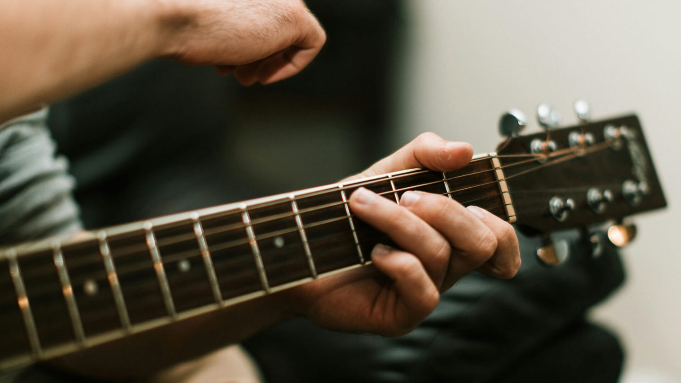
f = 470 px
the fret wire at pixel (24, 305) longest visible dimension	5.2 cm.
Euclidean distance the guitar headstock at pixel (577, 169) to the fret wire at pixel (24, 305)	36.2 cm.
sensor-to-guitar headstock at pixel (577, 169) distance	35.6 cm.
